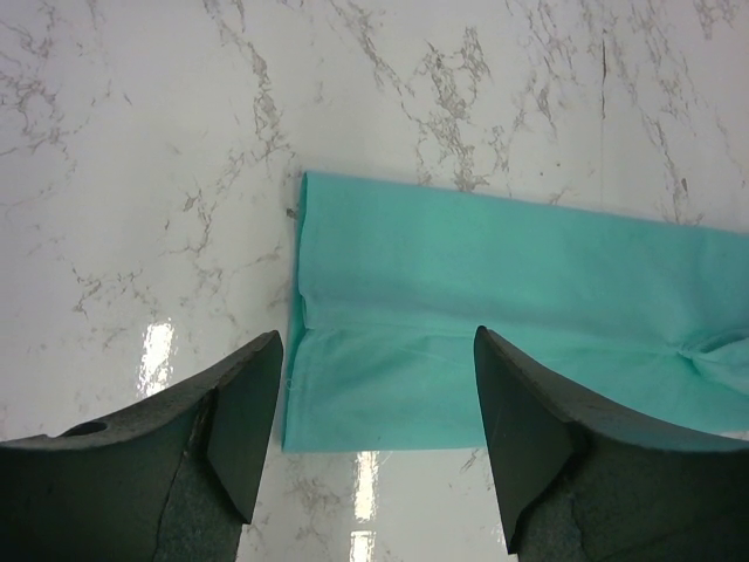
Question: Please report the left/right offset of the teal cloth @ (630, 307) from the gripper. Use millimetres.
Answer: About 244 mm to the right, I think.

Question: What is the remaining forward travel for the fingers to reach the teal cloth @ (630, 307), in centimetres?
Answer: Looks like 18.3 cm.

